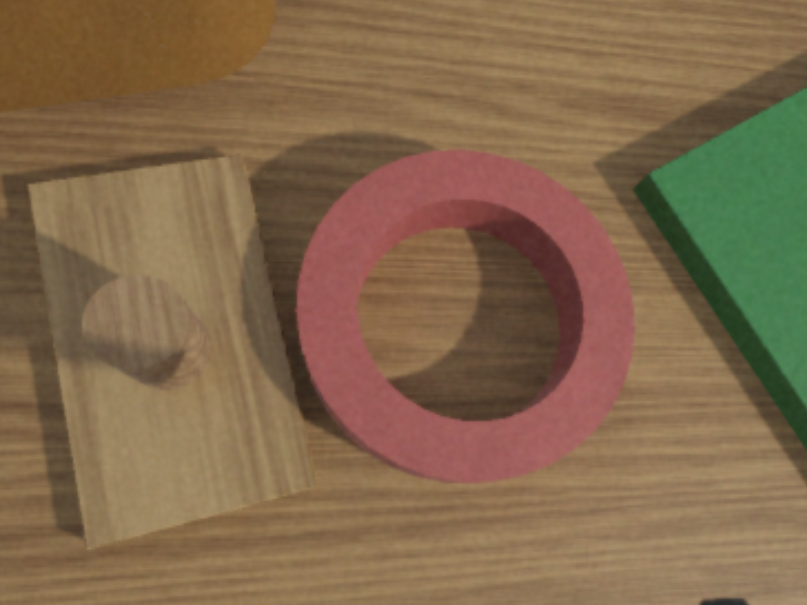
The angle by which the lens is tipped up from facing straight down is 18 degrees.
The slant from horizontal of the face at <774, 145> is 0 degrees.
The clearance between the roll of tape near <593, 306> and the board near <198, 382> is 0.5 cm.
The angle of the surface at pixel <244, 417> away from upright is 90 degrees.
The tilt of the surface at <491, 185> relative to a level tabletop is 0 degrees.
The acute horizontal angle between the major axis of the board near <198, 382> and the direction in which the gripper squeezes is 75 degrees.
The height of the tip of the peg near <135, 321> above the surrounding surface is 3.4 cm.
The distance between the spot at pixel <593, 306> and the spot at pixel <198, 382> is 13.1 cm.
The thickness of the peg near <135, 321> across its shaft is 2.6 cm.
